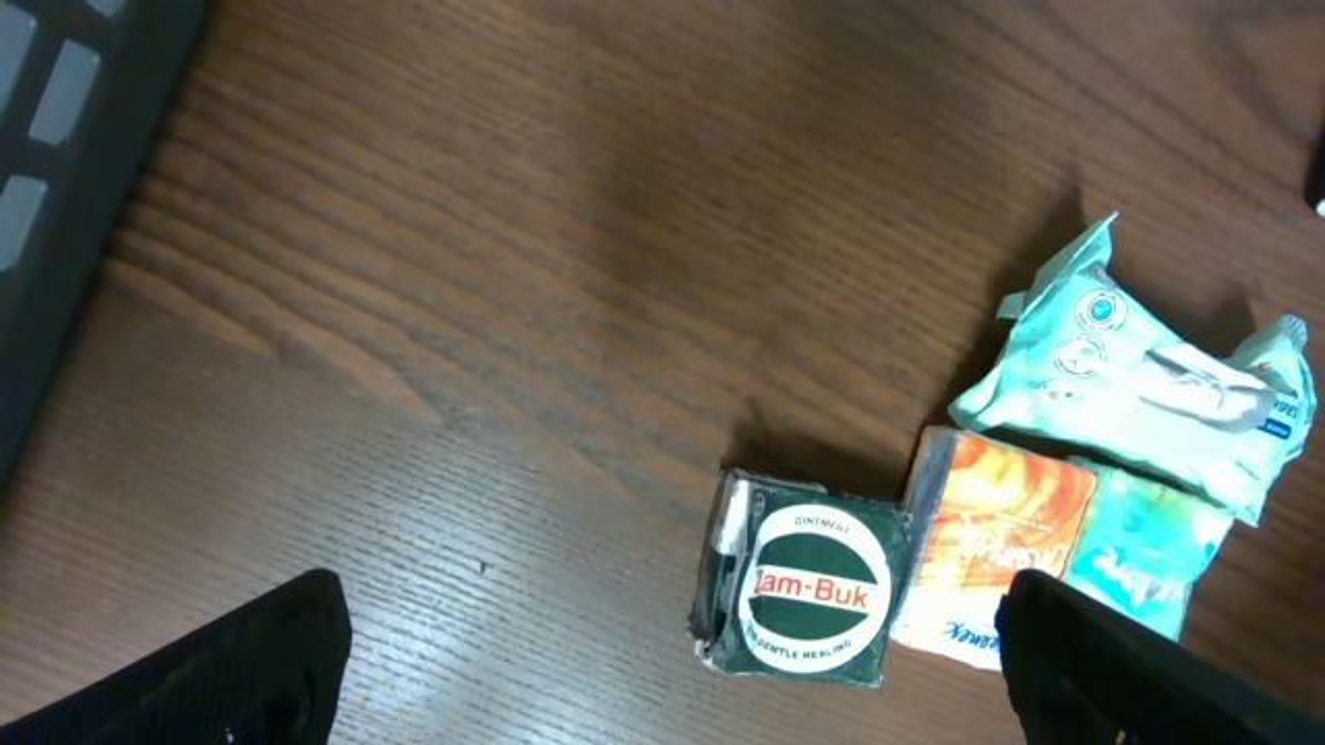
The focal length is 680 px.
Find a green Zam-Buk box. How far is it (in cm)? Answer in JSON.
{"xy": [802, 568], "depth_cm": 21.4}
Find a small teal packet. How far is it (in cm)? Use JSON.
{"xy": [1152, 528], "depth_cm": 21.9}
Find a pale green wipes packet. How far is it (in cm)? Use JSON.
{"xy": [1102, 383], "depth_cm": 21.2}
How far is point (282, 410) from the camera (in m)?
0.227
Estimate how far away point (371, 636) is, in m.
0.233
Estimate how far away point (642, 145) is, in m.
0.234
